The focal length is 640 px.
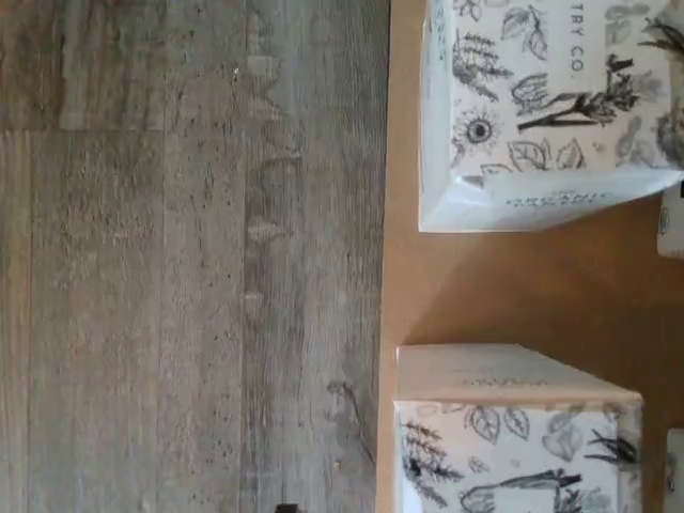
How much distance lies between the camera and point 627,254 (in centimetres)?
34.8

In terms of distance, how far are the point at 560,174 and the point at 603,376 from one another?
0.213 meters

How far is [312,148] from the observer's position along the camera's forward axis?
43.0 cm

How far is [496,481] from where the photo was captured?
0.538 ft

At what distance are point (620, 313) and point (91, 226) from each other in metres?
0.333

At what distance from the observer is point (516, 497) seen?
0.163 metres

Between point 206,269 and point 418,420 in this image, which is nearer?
point 418,420

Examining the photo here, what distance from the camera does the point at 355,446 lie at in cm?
42.6

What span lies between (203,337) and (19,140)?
0.181m

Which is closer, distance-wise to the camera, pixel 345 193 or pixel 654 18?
pixel 654 18

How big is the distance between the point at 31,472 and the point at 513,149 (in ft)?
1.320

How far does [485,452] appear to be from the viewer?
165 millimetres

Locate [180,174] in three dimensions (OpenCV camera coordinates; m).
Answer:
(-0.114, -0.062, 0.431)

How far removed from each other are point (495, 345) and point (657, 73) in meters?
0.187

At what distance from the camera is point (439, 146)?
0.205 metres

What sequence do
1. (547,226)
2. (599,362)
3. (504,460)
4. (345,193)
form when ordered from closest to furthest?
(504,460), (547,226), (599,362), (345,193)

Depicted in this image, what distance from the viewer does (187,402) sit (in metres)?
0.428

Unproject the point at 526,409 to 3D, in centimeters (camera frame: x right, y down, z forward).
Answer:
(4.4, 3.6, 16.4)

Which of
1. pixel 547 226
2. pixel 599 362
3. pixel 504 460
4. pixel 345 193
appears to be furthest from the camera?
pixel 345 193

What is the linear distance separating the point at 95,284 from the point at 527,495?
34.7cm

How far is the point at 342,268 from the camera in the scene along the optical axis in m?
0.428

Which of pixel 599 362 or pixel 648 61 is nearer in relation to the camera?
pixel 648 61

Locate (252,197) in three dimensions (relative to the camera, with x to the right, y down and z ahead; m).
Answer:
(-0.066, -0.047, 0.430)
